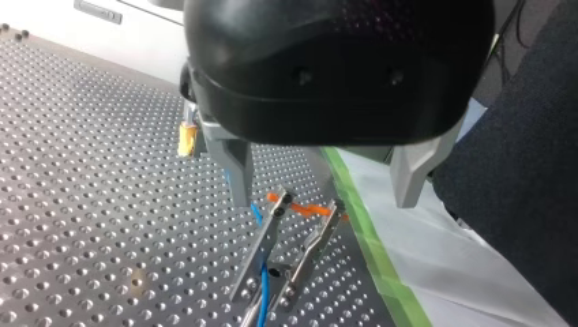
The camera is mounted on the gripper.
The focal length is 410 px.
| distance camera to the orange-tipped clip located at [273, 232] | 17.8 cm |
| Euclidean distance the orange-tipped clip located at [273, 232] to the point at [370, 244] | 37.2 cm |
| the point at [525, 86] z-depth | 79.1 cm |
| the point at [540, 59] distance to camera | 76.6 cm |
| the point at [370, 244] depth (from camera) | 53.0 cm |
| range to the point at [72, 22] | 107.0 cm |
| farther from lens, the point at [488, 175] or the point at [518, 273] | the point at [488, 175] |
